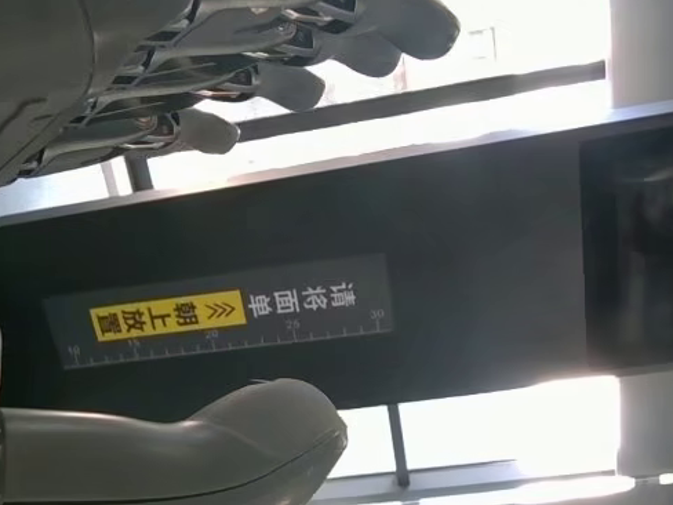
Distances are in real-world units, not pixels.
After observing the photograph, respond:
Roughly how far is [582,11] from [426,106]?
1.799 ft

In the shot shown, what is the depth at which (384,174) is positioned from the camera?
0.307 meters

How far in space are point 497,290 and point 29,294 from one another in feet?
0.882

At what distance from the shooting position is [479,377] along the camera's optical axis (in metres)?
0.342

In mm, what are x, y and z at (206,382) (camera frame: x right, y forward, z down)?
(-79, 351, 78)

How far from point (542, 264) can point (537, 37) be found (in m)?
1.872

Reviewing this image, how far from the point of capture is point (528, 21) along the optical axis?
6.441 ft

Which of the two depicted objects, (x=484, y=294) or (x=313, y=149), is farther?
(x=313, y=149)

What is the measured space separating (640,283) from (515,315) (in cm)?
6.5

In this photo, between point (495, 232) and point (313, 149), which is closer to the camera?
point (495, 232)

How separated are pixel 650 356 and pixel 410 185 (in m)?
0.164

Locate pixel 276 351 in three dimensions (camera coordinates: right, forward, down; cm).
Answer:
(-3.5, 34.1, 5.7)

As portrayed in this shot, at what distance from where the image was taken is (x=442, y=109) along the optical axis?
6.767ft

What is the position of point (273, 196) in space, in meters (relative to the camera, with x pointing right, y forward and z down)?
(-0.034, 0.313, -0.030)

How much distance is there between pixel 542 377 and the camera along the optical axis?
1.122 feet

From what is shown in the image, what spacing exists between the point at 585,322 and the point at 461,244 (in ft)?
0.266

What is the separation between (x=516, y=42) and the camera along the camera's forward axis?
1.985 metres

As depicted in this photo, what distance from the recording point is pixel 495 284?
12.77 inches

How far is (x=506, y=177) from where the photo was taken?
30.6 cm

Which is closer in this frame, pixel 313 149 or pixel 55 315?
pixel 55 315

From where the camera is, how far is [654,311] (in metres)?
0.329
